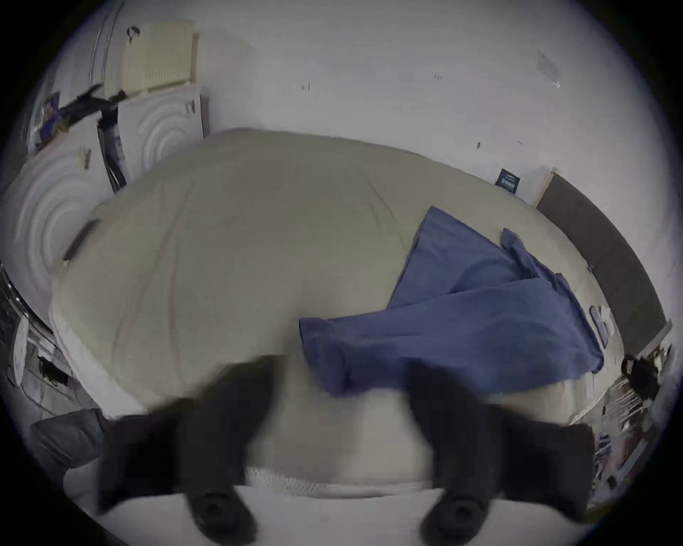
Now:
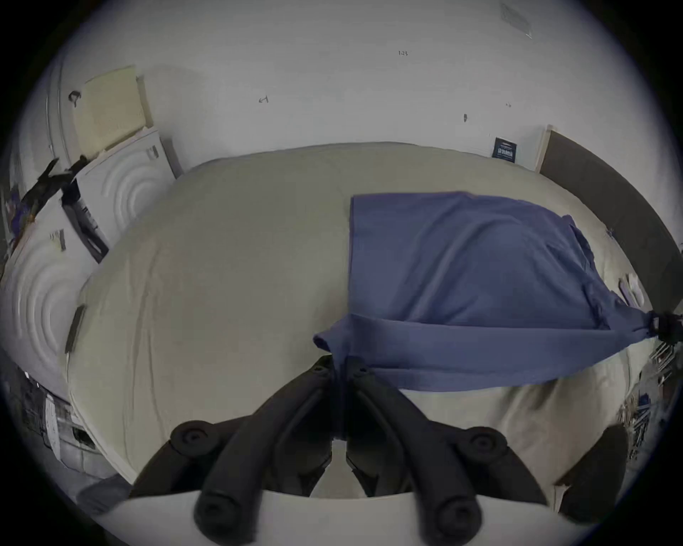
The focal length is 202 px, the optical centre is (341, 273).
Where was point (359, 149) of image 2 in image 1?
[380, 150]
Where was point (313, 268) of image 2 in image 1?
[342, 217]
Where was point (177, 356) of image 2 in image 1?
[213, 257]
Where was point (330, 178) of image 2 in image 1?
[356, 166]
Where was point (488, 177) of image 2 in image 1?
[485, 197]
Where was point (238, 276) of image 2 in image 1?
[280, 211]
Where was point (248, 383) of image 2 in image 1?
[283, 278]
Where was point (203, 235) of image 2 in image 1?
[244, 180]
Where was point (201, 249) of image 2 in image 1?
[243, 189]
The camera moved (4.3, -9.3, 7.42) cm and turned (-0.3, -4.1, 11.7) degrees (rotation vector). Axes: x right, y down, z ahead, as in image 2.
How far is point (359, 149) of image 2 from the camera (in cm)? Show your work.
Same point in image 1: (380, 150)
Lens distortion: too large to triangulate
Estimated depth ≈ 69.9 cm
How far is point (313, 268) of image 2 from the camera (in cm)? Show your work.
Same point in image 1: (342, 217)
Lens distortion: small
With the camera's turn undone = (342, 217) rotated by (0.3, 4.1, -11.7) degrees = (345, 215)
Parallax in y = 215 − 268 = -53 px
Pixels from centre = 215 − 273 = -58 px
Depth = (focal length × move down − pixels from centre × move ahead) ÷ parallax = (202 × (-9.3) − (-58) × 7.42) ÷ (-53) = (-1878.6 − (-430.36)) ÷ (-53) = -1448.24 ÷ (-53) = 27.3 cm
